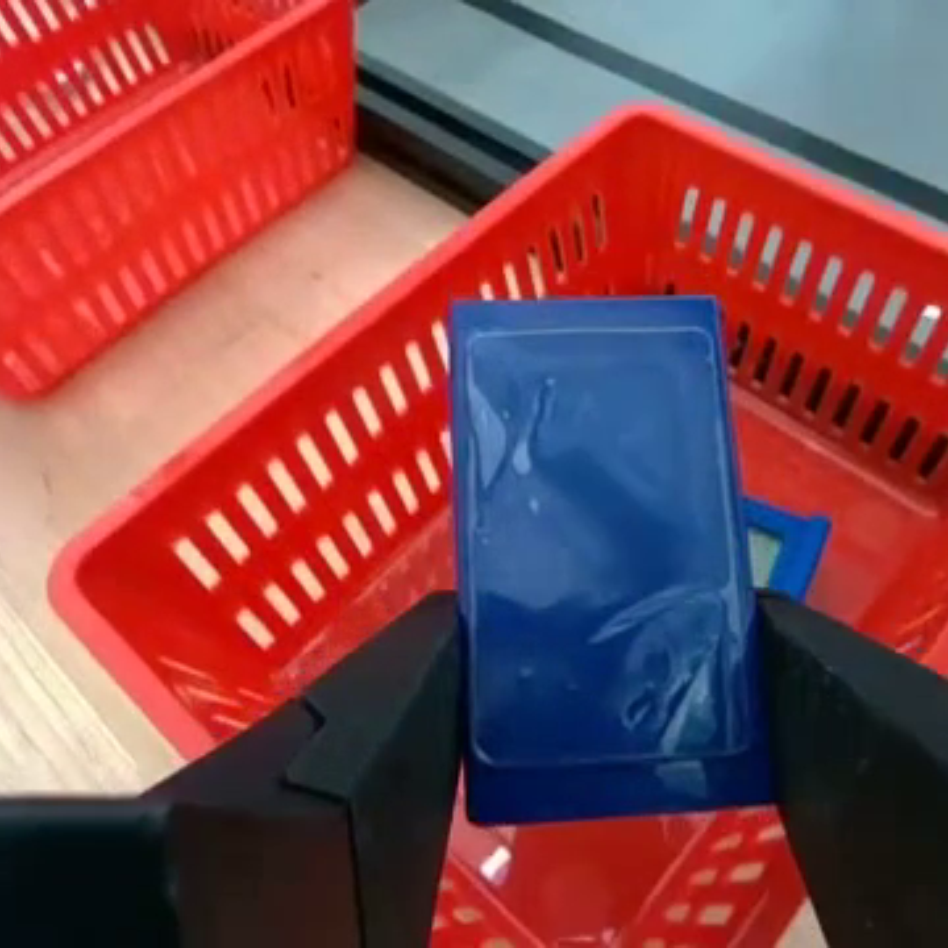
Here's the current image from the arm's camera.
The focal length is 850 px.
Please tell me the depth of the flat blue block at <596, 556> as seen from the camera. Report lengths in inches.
4 inches
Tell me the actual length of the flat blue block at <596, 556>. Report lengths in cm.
6 centimeters
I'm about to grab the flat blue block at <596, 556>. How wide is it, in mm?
33 millimeters
